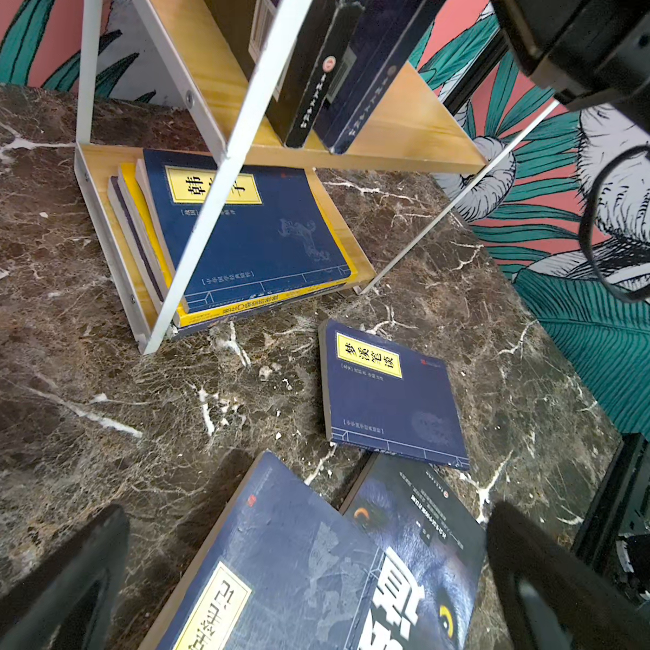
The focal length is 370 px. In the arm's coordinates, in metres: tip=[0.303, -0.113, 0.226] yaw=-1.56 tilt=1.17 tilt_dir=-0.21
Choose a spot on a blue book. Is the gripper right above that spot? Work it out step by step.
Blue book: pixel (278, 585)
Where the gripper would land: (158, 581)
Error right in the image ~ 0.077 m
Error up in the image ~ -0.003 m
Image right, in the arm's axes = (cos(yaw), sin(yaw)) = (cos(-1.56), sin(-1.56)) = (0.011, -1.000)
Image up, in the arm's axes = (-sin(yaw), cos(yaw)) = (1.000, 0.011)
Move = error right * image right + error up * image up = 0.077 * (0.011, -1.000) + (-0.003) * (1.000, 0.011) = (-0.002, -0.077) m
Goal = tip + move = (0.303, -0.113) + (-0.002, -0.077) = (0.301, -0.190) m
Length of the move = sqrt((-0.002)**2 + (-0.077)**2) = 0.077 m
Lined up (within 0.02 m)? 0.077 >= 0.02, so no
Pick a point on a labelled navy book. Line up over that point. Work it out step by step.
Labelled navy book: pixel (404, 504)
Where the gripper would land: (158, 581)
Error right in the image ~ 0.208 m
Error up in the image ~ 0.058 m
Image right, in the arm's axes = (cos(yaw), sin(yaw)) = (cos(-1.56), sin(-1.56)) = (0.011, -1.000)
Image up, in the arm's axes = (-sin(yaw), cos(yaw)) = (1.000, 0.011)
Move = error right * image right + error up * image up = 0.208 * (0.011, -1.000) + 0.058 * (1.000, 0.011) = (0.060, -0.207) m
Goal = tip + move = (0.303, -0.113) + (0.060, -0.207) = (0.363, -0.320) m
Length of the move = sqrt(0.060**2 + (-0.207)**2) = 0.216 m
Lined up already (within 0.02 m)? 0.216 >= 0.02, so no
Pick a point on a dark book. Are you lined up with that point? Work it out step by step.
Dark book: pixel (299, 96)
Where the gripper would land: (158, 581)
Error right in the image ~ -0.012 m (measured in the arm's xy plane; from this camera angle, the point appears right of the landing spot)
Error up in the image ~ 0.163 m
Image right, in the arm's axes = (cos(yaw), sin(yaw)) = (cos(-1.56), sin(-1.56)) = (0.011, -1.000)
Image up, in the arm's axes = (-sin(yaw), cos(yaw)) = (1.000, 0.011)
Move = error right * image right + error up * image up = -0.012 * (0.011, -1.000) + 0.163 * (1.000, 0.011) = (0.163, 0.014) m
Goal = tip + move = (0.303, -0.113) + (0.163, 0.014) = (0.466, -0.099) m
Length of the move = sqrt(0.163**2 + 0.014**2) = 0.164 m
Lined up (within 0.02 m)? 0.164 >= 0.02, so no
